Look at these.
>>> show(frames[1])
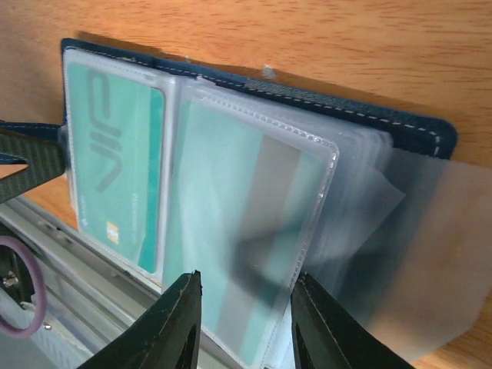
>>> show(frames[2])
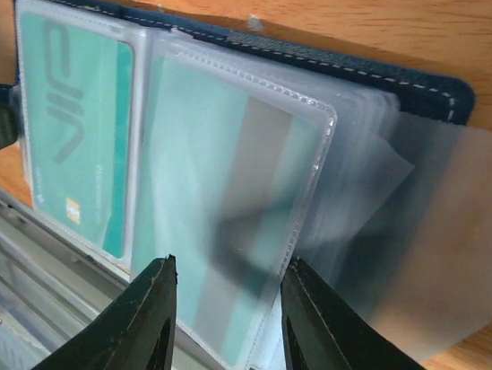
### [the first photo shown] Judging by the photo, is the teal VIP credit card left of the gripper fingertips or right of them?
left

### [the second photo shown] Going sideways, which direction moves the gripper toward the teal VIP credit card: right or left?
left

